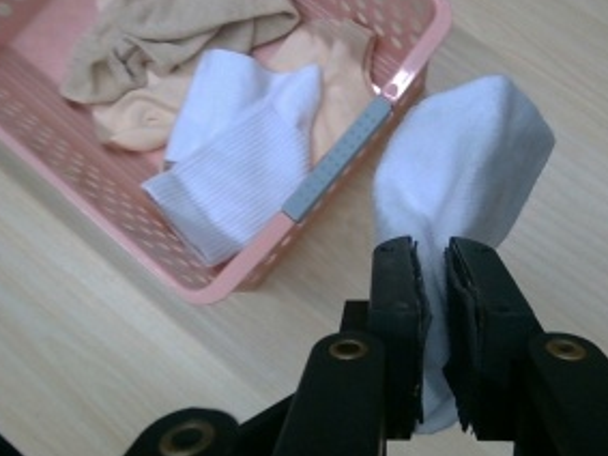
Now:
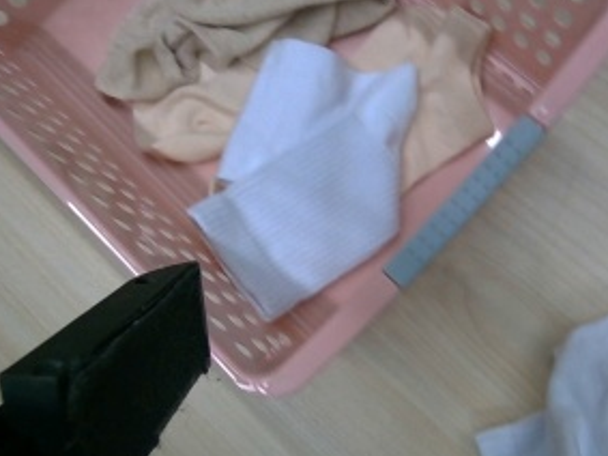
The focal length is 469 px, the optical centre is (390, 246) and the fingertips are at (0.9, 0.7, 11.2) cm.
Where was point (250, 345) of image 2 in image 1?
[193, 277]
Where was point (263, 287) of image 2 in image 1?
[204, 241]
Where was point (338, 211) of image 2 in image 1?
[261, 181]
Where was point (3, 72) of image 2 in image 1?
out of view
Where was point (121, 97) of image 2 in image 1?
[82, 101]
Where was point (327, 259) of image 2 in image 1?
[255, 218]
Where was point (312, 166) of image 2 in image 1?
[239, 147]
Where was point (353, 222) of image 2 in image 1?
[274, 189]
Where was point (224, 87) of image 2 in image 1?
[167, 89]
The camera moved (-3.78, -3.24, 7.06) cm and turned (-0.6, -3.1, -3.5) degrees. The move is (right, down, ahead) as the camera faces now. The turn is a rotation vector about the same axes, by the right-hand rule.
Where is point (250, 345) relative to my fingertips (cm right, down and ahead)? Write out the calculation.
Match in image 1: (193, 277)
Lens distortion: small
With the camera's turn undone = (193, 277) rotated by (0.6, 3.1, 3.5) degrees = (221, 260)
Shift in y = 260 − 345 = -85 px
Pixels from centre = 260 − 246 = 14 px
Depth = (focal length × move down − pixels from centre × move ahead) ÷ shift = (469 × (-3.24) − 14 × 7.06) ÷ (-85) = (-1519.56 − 98.84) ÷ (-85) = -1618.4 ÷ (-85) = 19.0 cm
Right of the camera = (x − centre x) × depth ÷ focal length = (250 − 390) × 19.0 ÷ 469 = -5.7 cm
Down from the camera = (y − centre y) × depth ÷ focal length = (345 − 246) × 19.0 ÷ 469 = 4.0 cm
From the fingertips = (right, down, depth) − fingertips = (-5.7, 4.0, 19.0) − (0.9, 0.7, 11.2) = (-6.6, 3.3, 7.8) cm
Would the fingertips close on that exact spot? no
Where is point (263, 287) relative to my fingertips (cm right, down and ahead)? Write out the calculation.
Match in image 1: (204, 241)
Lens distortion: small
With the camera's turn undone = (204, 241) rotated by (0.6, 3.1, 3.5) degrees = (233, 226)
Shift in y = 226 − 287 = -61 px
Pixels from centre = 226 − 246 = -20 px
Depth = (focal length × move down − pixels from centre × move ahead) ÷ shift = (469 × (-3.24) − (-20) × 7.06) ÷ (-61) = (-1519.56 − (-141.2)) ÷ (-61) = -1378.36 ÷ (-61) = 22.6 cm
Right of the camera = (x − centre x) × depth ÷ focal length = (263 − 390) × 22.6 ÷ 469 = -6.1 cm
Down from the camera = (y − centre y) × depth ÷ focal length = (287 − 246) × 22.6 ÷ 469 = 2.0 cm
From the fingertips = (right, down, depth) − fingertips = (-6.1, 2.0, 22.6) − (0.9, 0.7, 11.2) = (-7.0, 1.3, 11.4) cm
Would the fingertips close on that exact spot? no
